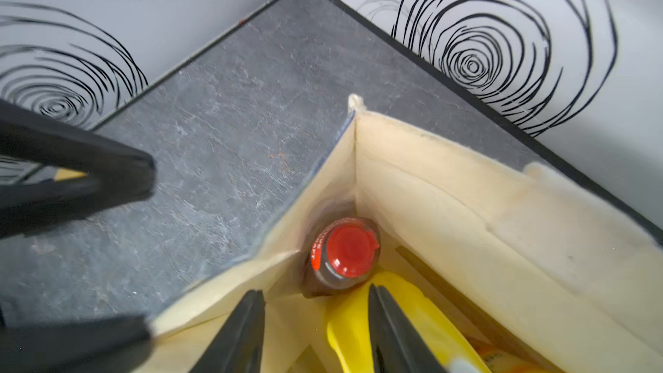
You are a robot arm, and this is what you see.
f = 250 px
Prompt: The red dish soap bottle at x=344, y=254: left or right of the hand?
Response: Right, that's it.

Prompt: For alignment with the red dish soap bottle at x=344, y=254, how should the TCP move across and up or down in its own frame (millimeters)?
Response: Shift 17 millimeters to the right and 32 millimeters down.

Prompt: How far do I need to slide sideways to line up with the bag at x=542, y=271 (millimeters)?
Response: It comes to 98 millimeters to the right.

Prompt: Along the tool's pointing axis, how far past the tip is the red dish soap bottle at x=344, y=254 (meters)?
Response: Estimated 0.051 meters.

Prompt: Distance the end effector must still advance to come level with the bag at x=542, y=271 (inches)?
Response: Approximately 0.6 inches.

